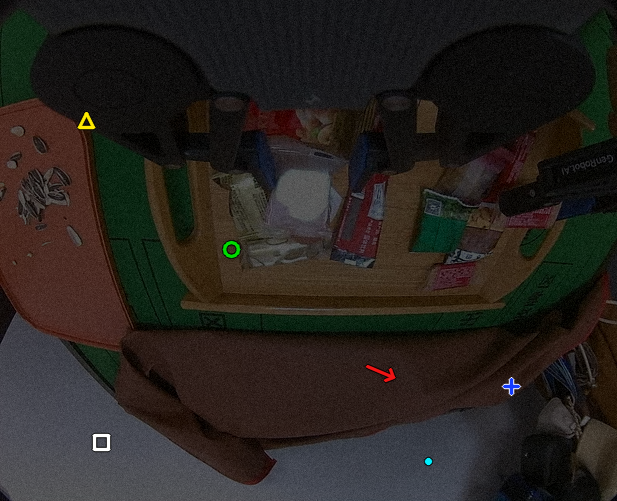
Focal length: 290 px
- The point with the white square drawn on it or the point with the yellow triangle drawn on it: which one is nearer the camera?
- The point with the yellow triangle drawn on it
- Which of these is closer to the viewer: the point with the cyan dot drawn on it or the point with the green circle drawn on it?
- The point with the green circle drawn on it
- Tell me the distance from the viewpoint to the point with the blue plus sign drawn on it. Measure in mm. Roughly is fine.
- ~389 mm
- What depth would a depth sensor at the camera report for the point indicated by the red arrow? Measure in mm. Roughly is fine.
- ~342 mm
